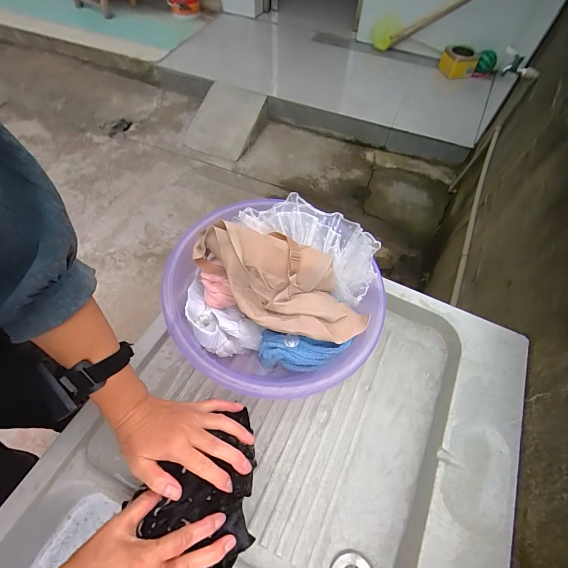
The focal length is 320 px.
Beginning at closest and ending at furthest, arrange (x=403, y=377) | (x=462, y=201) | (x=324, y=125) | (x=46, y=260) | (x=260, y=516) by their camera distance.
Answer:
(x=46, y=260), (x=260, y=516), (x=403, y=377), (x=462, y=201), (x=324, y=125)

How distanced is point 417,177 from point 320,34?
0.885 meters

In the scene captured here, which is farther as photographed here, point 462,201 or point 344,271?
point 462,201

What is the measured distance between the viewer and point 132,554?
1.004 ft

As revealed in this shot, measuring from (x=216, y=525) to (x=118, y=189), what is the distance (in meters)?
1.775

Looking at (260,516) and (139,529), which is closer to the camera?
(139,529)

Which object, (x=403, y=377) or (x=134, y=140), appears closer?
(x=403, y=377)

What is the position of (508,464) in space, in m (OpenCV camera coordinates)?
(0.304, 0.244, 0.436)

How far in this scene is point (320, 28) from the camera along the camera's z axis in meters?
1.668

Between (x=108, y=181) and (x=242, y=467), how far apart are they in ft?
5.969

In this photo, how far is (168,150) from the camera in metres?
1.777

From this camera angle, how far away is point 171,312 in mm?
439

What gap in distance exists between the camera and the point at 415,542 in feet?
1.394

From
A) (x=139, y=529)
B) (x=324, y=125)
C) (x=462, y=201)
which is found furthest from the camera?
(x=324, y=125)

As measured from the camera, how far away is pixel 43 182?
0.866 feet

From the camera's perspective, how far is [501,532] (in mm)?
393

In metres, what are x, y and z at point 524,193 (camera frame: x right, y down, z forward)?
(0.646, -0.244, 0.867)

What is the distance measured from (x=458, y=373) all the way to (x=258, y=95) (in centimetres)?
166.1

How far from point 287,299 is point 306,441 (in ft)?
0.702

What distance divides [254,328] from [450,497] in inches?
13.32

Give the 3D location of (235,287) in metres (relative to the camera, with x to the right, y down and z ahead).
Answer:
(-0.069, 0.005, 0.458)

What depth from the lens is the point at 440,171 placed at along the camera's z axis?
1.762 meters

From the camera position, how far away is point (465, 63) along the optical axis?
1.836m
